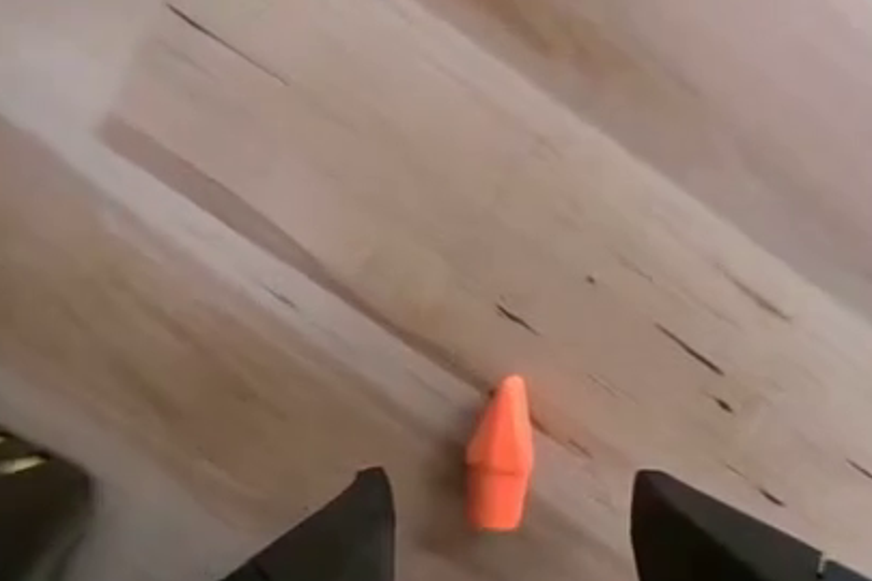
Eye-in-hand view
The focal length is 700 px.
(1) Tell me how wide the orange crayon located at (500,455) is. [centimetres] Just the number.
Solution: 1
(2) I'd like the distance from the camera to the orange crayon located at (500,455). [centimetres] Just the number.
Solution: 12
